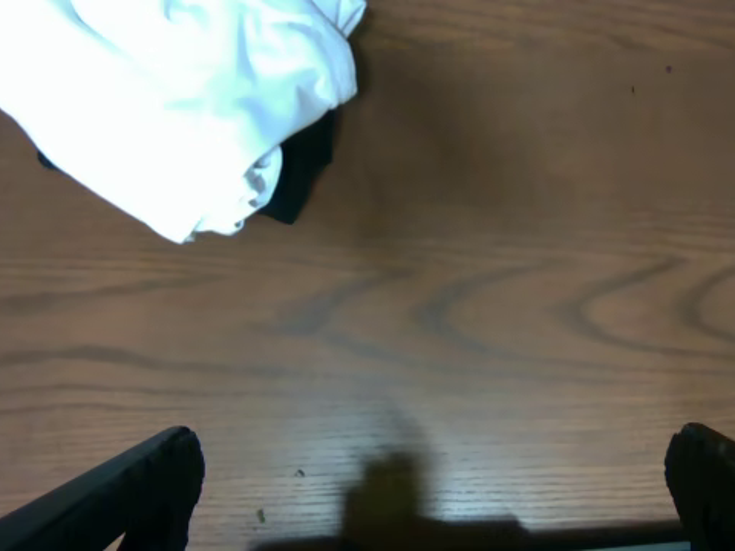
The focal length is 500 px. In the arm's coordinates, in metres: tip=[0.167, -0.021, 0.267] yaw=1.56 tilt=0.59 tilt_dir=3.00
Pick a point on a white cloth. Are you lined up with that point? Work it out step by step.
White cloth: at (160, 91)
Where the gripper would land: (398, 370)
Offset right in the image ≈ -0.143 m
Offset up in the image ≈ 0.161 m
Image right, in the arm's axes = (cos(yaw), sin(yaw)) = (cos(1.56), sin(1.56)) = (0.011, 1.000)
Image up, in the arm's axes = (-sin(yaw), cos(yaw)) = (-1.000, 0.011)
Move = offset right · image right + offset up · image up = -0.143 · (0.011, 1.000) + 0.161 · (-1.000, 0.011) = (-0.163, -0.141) m
New position = tip + move = (0.167, -0.021) + (-0.163, -0.141) = (0.004, -0.162) m
Length of the move = √((-0.163)² + (-0.141)²) = 0.216 m
Lined up (within 0.02 m)? 0.216 ≥ 0.02, so no
